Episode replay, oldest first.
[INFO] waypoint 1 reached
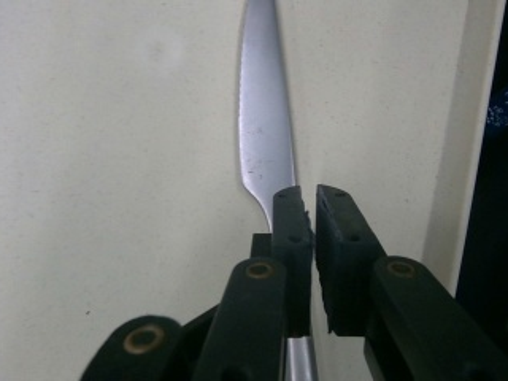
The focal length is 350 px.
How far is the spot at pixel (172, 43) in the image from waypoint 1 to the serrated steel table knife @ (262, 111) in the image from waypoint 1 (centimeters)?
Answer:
About 5.0 centimeters
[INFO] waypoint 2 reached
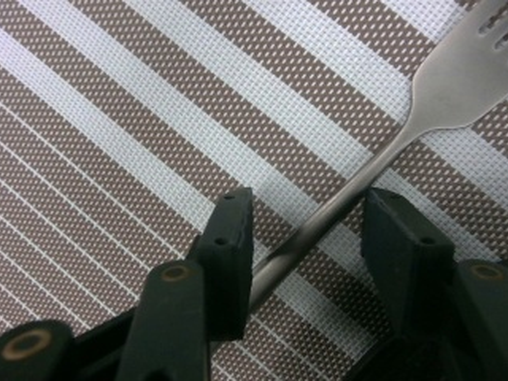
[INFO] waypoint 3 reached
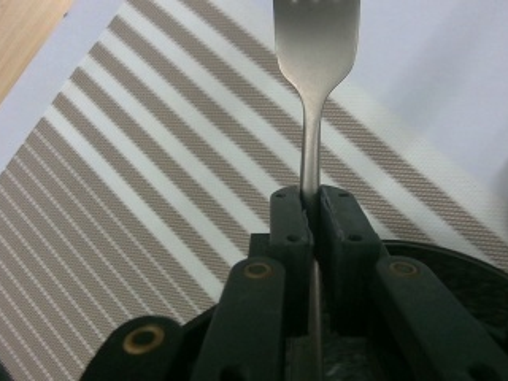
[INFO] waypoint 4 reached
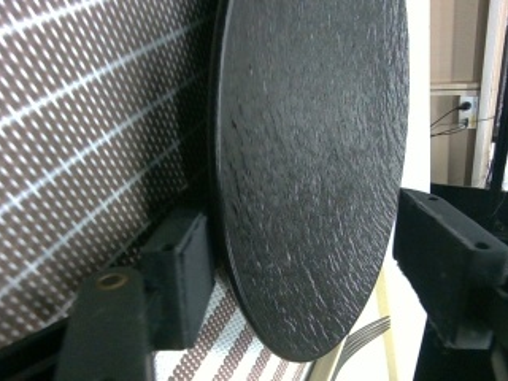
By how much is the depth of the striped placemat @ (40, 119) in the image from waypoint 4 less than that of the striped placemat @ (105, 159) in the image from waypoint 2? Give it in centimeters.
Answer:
5.7 centimeters
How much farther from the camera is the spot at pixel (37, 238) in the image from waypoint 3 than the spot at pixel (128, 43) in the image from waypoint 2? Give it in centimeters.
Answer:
13.9 centimeters
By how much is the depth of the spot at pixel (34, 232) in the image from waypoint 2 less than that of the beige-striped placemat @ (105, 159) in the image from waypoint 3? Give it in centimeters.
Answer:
10.3 centimeters
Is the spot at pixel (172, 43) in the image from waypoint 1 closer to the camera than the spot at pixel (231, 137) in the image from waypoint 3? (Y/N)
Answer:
Y
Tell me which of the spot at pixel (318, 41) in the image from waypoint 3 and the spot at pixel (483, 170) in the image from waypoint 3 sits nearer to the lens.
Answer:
The spot at pixel (318, 41) in the image from waypoint 3
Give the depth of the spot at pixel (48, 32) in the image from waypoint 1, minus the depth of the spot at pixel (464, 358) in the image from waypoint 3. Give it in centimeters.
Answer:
11.7 centimeters
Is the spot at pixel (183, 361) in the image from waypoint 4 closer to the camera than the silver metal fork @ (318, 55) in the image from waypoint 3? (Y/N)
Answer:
N
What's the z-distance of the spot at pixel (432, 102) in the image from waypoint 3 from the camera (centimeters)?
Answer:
About 18.2 centimeters
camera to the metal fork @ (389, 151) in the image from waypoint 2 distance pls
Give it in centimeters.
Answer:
About 10.2 centimeters
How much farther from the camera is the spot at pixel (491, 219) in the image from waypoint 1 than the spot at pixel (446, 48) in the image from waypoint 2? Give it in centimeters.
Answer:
6.1 centimeters
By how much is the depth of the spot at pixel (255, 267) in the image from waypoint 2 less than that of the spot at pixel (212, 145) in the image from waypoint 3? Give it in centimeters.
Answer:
10.1 centimeters
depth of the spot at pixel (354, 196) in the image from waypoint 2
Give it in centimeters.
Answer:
About 10.6 centimeters
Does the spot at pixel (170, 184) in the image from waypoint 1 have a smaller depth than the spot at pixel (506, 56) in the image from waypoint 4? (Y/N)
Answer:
Y
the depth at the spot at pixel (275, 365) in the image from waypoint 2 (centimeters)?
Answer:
About 12.3 centimeters
